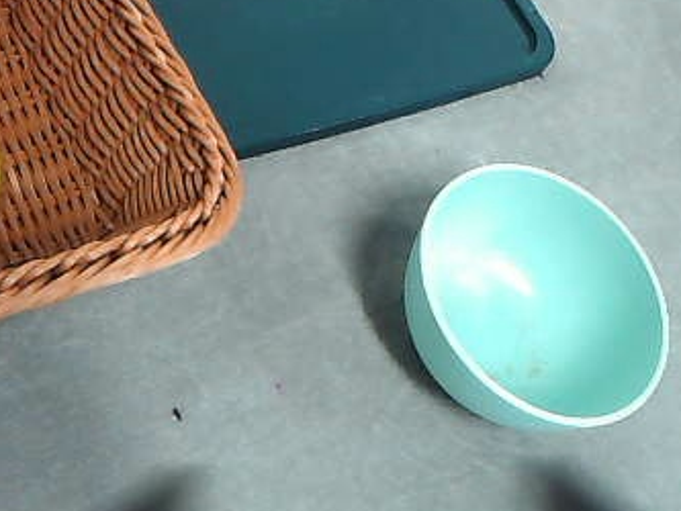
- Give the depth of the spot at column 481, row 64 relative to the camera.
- Roughly 514 mm.
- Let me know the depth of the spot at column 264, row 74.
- Roughly 449 mm.
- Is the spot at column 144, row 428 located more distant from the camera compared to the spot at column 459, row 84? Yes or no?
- No.
